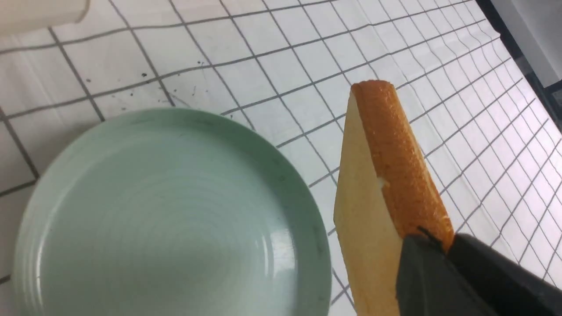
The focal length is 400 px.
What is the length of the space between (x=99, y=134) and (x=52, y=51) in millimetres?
71

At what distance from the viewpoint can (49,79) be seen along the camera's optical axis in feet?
0.790

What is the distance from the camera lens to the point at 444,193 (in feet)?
1.509

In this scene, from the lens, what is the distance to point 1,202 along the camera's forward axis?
7.84 inches

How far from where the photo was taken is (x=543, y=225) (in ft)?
1.902

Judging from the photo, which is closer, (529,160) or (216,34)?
(216,34)

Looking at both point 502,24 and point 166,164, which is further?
point 502,24

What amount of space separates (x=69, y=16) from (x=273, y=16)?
0.201m

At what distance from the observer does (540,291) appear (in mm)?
77

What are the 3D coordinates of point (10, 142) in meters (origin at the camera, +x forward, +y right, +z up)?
(0.213, -0.146, 0.011)

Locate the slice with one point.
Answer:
(386, 175)

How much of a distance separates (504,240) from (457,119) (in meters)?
0.173

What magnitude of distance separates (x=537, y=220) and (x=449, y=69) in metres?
0.253

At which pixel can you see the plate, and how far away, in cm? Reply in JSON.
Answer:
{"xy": [167, 210], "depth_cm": 24.5}

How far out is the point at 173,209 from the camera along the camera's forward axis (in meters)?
0.247

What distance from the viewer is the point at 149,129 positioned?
0.253 m

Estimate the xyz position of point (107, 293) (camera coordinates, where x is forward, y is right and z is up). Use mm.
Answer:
(208, -92, -69)

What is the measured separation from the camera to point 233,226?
0.268 meters

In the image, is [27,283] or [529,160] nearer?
[27,283]
